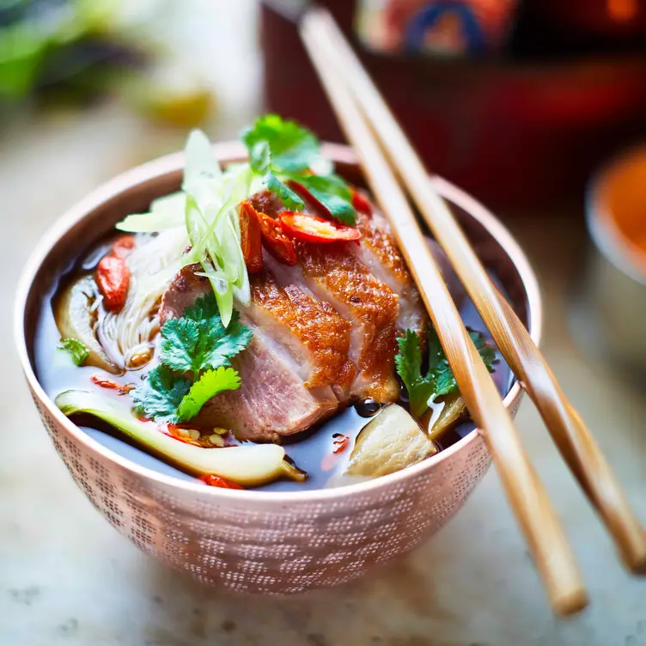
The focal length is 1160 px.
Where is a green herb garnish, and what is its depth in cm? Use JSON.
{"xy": [192, 362], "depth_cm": 34.6}
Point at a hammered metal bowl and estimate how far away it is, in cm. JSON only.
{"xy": [261, 518], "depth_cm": 31.2}
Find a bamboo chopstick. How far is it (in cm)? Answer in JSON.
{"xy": [455, 347], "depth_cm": 33.2}
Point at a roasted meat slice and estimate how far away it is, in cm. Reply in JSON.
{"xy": [275, 358], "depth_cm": 34.4}
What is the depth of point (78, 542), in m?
0.40
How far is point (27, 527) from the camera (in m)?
0.41
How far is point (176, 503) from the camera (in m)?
0.32
